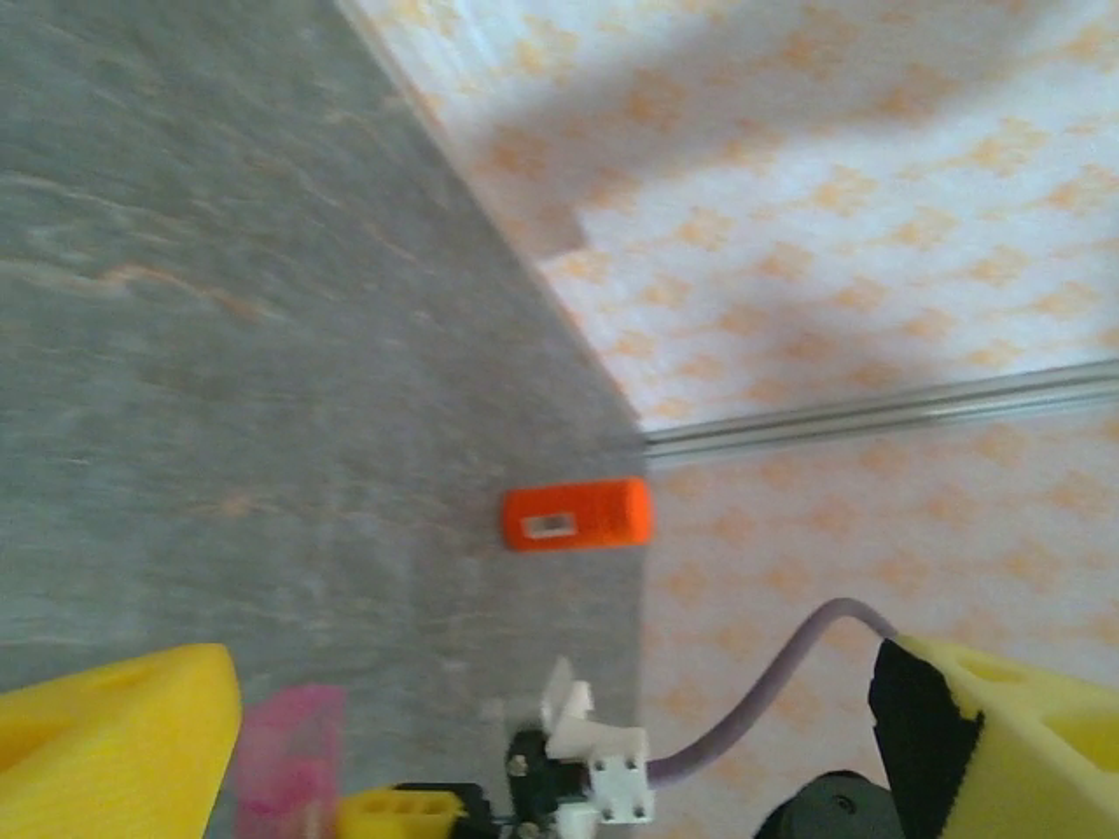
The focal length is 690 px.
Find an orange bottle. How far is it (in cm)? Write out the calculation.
Pixel: (597, 514)
Edges: (502, 523), (651, 509)
Size in pixels = √((651 − 502)² + (523 − 509)²) = 150 px
Real size ≈ 11.8 cm
Depth = focal length × real size ÷ size in pixels = 690 × 11.8 ÷ 150 = 54.3 cm
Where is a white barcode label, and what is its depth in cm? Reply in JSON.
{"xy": [553, 525], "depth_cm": 52.5}
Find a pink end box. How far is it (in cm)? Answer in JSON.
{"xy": [289, 743], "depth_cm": 22.6}
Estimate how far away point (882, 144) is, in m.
0.562
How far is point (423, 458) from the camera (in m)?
0.471
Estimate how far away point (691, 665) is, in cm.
81.0
